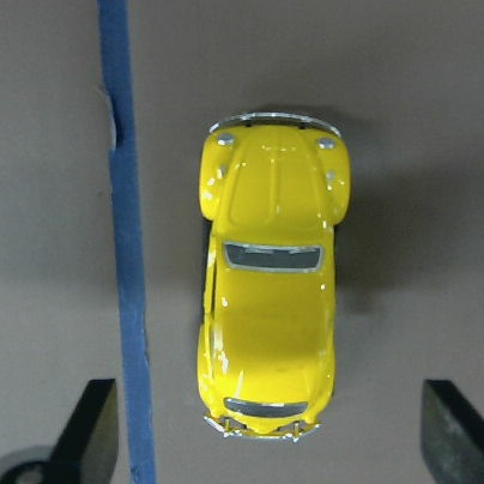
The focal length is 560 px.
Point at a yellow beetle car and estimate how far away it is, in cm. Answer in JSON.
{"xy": [274, 173], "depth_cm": 16.8}
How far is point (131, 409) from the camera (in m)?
0.213
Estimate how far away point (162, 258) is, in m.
0.202
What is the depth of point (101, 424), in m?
0.129
